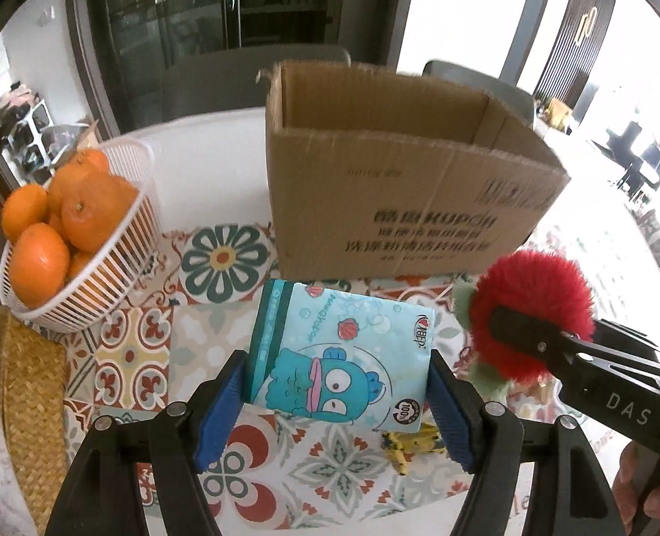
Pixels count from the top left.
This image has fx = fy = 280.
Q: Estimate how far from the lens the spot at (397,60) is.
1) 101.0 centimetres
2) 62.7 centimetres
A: 1
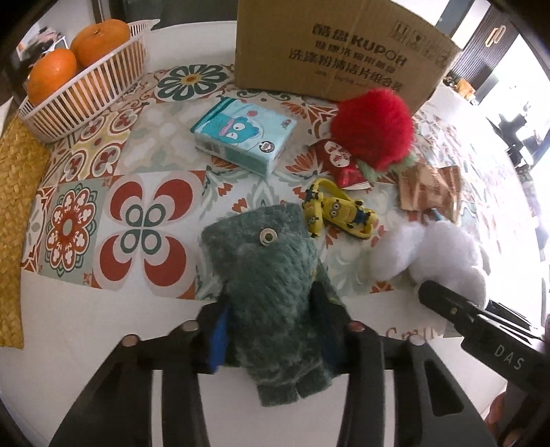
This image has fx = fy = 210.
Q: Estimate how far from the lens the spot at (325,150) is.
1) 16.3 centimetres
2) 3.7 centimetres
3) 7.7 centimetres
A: 1
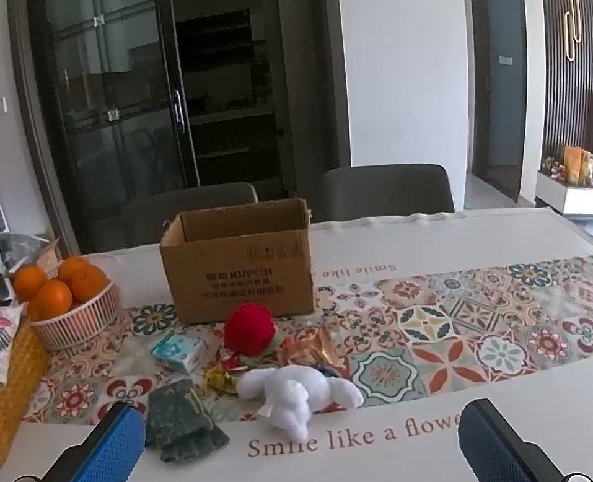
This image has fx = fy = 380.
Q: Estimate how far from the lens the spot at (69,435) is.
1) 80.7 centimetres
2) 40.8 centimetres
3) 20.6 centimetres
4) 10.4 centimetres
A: 2
